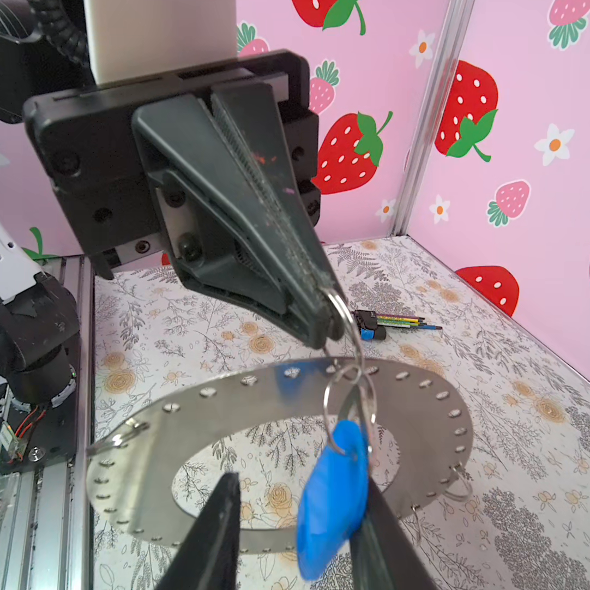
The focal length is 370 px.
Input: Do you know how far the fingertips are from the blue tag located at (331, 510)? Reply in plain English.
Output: Distance from the claw tips to the blue tag located at (331, 510) is estimated at 1.6 cm.
